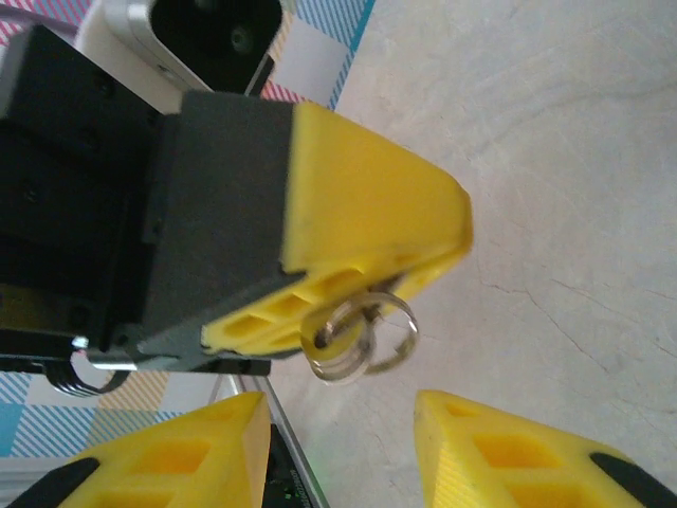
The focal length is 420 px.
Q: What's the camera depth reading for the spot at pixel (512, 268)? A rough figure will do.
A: 255 millimetres
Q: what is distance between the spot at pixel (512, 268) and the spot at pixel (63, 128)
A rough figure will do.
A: 239 millimetres
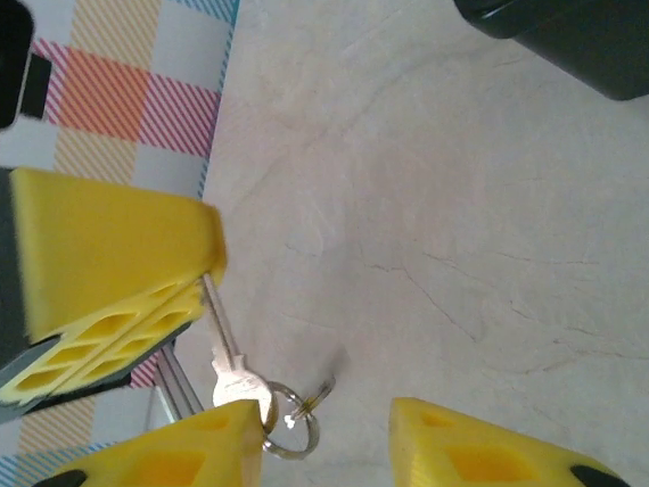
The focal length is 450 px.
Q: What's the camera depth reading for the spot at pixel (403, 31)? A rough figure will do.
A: 275 millimetres
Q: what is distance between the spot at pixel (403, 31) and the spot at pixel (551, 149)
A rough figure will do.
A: 134 millimetres
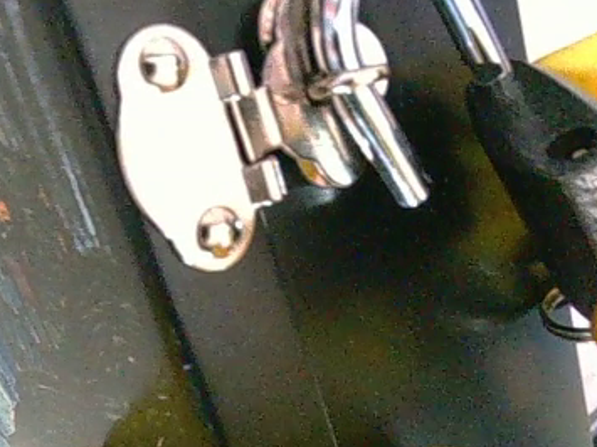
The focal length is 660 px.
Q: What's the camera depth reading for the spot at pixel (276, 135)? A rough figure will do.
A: 67 millimetres
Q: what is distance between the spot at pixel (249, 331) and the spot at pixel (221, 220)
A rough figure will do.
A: 13 millimetres
